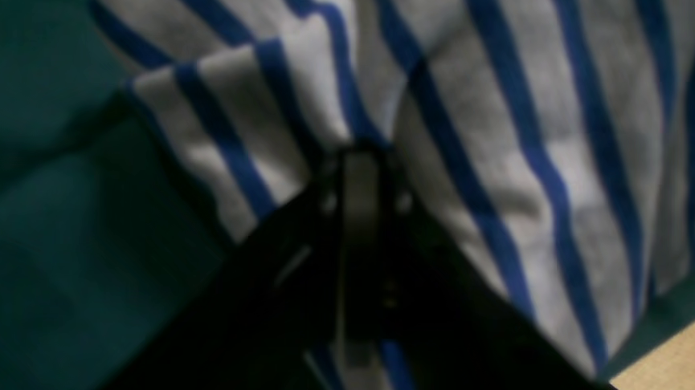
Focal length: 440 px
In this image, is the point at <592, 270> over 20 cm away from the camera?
No.

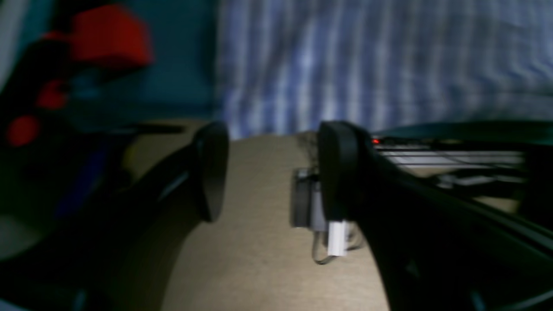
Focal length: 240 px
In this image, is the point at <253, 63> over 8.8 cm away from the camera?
Yes.

